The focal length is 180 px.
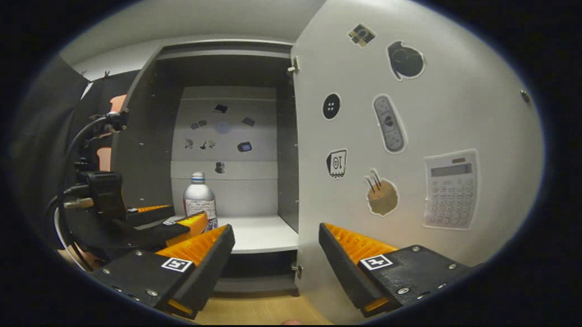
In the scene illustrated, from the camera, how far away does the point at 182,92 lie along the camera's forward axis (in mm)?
249

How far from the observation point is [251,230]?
8.31 inches

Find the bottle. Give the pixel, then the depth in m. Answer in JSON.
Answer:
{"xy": [199, 199], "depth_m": 0.136}

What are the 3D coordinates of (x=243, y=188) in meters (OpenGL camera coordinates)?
(-0.075, -0.046, -0.274)

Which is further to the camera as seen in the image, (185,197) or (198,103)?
(198,103)

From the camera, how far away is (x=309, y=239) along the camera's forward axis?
0.147 m

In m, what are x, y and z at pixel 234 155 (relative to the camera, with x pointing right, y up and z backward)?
(-0.090, 0.014, -0.274)

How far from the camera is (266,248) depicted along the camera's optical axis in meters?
0.159

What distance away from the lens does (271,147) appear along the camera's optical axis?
11.49 inches

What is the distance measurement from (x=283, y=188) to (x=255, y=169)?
2.40 inches

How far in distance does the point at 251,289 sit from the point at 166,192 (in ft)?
0.650

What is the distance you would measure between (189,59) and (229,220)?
266mm

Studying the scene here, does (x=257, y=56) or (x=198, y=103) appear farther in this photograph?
(x=198, y=103)

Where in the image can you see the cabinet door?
[418,137]

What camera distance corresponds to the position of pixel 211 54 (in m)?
0.163

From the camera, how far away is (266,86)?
0.285m

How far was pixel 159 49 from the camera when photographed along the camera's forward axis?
0.134 metres

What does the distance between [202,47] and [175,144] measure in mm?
177

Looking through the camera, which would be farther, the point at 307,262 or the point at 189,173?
the point at 189,173
